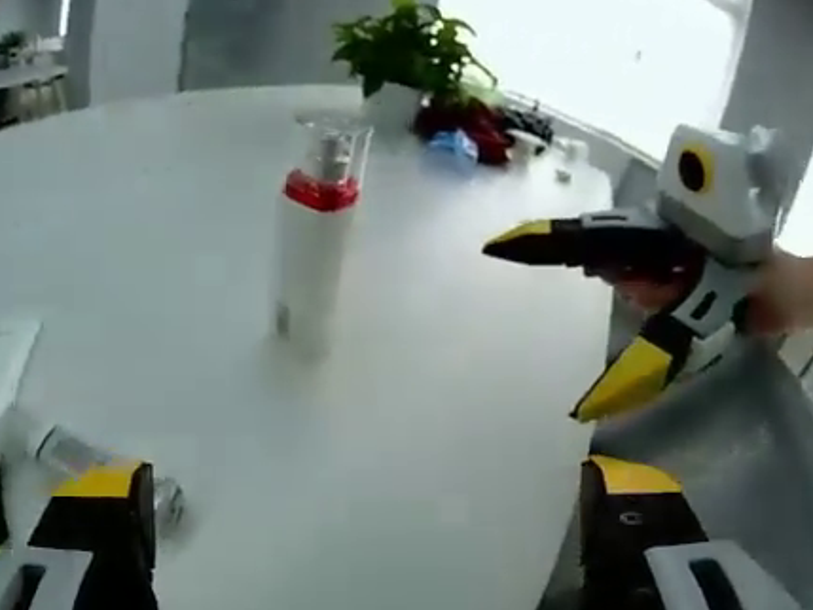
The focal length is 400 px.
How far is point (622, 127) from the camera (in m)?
1.687
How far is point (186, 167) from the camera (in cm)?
53.2
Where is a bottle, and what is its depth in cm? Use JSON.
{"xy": [323, 190], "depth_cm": 22.1}
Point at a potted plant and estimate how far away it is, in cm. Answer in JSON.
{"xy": [406, 55], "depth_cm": 76.9}
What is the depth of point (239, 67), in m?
2.660
